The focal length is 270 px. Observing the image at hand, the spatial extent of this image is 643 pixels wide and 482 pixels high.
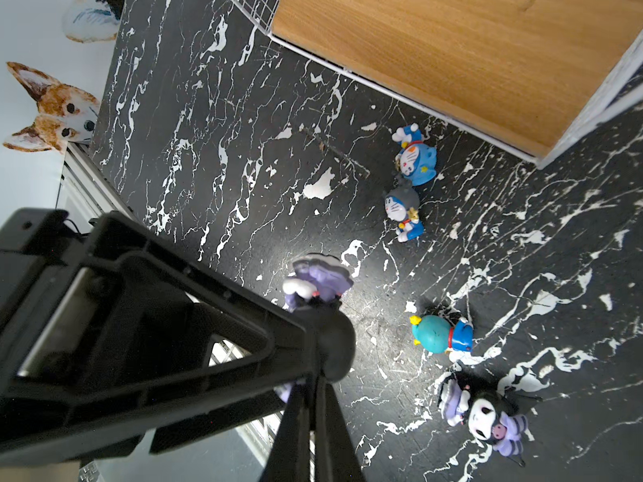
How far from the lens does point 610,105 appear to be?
19.2 centimetres

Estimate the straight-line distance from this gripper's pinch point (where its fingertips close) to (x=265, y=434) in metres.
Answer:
0.324

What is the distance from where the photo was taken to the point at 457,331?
0.222 meters

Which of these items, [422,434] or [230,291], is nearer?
[230,291]

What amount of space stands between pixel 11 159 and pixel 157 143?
1.112 feet

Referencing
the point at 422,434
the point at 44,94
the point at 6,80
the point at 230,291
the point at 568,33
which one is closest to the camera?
the point at 230,291

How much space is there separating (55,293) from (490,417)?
0.263 metres

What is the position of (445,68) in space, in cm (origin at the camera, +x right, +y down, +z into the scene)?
(10.1, -13.1, 22.4)

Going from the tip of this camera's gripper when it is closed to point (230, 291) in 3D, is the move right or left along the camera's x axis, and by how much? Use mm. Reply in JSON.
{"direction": "left", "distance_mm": 29}

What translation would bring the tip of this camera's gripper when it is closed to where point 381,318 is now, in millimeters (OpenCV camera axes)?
(62, 21, 177)

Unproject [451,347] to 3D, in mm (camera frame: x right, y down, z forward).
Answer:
(107, 82, 224)

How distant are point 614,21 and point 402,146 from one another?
14.3 cm

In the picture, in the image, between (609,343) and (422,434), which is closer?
(609,343)

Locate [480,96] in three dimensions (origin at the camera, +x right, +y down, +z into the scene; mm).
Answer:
(124, -105, 214)

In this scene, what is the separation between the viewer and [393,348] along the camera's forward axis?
26.8 cm

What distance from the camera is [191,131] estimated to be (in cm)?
38.3

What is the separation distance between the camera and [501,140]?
0.214m

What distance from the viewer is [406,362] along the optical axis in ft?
0.861

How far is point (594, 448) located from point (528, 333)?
0.085 m

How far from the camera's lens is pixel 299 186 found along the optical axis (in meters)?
0.306

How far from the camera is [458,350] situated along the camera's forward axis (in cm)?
22.3

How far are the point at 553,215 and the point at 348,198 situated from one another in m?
0.166

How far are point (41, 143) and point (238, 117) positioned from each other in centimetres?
47.8

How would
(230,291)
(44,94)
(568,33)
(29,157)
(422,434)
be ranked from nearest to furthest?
(230,291), (568,33), (422,434), (44,94), (29,157)

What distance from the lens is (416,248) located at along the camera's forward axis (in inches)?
9.98

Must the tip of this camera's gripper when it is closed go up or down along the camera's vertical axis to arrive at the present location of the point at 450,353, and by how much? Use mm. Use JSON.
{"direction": "down", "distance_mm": 43}
